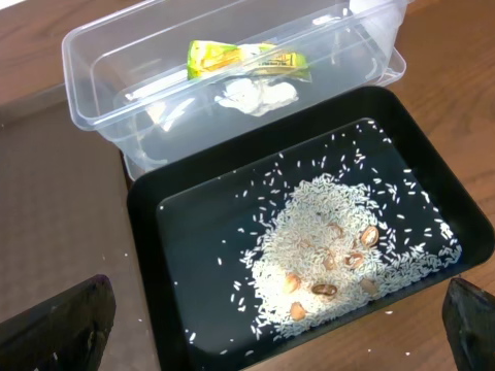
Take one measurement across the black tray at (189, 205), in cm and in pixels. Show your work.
Real span ≈ 27.1 cm
Edge pixels: (146, 291), (447, 167)
Apparent span = sqrt((447 - 146)^2 + (291 - 167)^2) = 326 px
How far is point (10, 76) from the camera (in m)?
0.45
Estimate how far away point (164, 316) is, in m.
0.28
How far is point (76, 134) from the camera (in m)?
0.39
